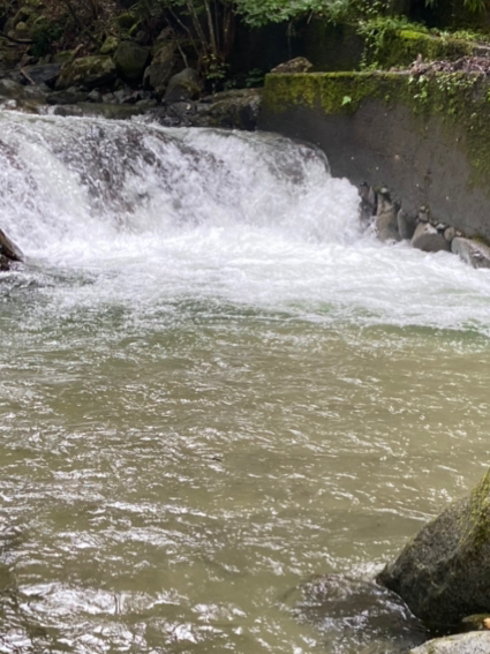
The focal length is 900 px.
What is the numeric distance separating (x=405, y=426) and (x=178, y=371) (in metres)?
1.70

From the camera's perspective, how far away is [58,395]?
559 cm

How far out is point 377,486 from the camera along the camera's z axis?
4.38 metres

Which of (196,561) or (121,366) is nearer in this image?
(196,561)

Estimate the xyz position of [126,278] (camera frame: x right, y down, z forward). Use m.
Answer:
(-1.19, -0.47, 9.15)

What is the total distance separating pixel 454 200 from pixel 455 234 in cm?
40

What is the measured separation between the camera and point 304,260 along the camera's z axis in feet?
34.6

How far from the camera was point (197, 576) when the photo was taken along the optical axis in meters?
3.48

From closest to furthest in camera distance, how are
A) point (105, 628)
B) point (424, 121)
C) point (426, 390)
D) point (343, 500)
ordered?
point (105, 628) < point (343, 500) < point (426, 390) < point (424, 121)

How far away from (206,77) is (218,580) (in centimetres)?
1353

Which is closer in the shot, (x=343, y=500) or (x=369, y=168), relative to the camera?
(x=343, y=500)

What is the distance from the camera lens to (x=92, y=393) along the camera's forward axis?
566 centimetres

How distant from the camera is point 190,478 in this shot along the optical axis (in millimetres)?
4402

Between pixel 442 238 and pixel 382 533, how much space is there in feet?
23.5

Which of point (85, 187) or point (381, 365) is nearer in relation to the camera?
point (381, 365)

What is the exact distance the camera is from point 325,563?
11.9ft

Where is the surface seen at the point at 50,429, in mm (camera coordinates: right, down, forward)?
(-1079, 578, 4995)

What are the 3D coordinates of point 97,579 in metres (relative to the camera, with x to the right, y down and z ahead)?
(-0.57, 0.99, 3.45)

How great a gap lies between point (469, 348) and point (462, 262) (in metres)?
3.39

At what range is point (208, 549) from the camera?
12.1 feet

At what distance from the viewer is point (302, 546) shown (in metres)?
3.75

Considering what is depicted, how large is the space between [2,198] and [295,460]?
666cm

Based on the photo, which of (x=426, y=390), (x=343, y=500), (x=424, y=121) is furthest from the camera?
(x=424, y=121)
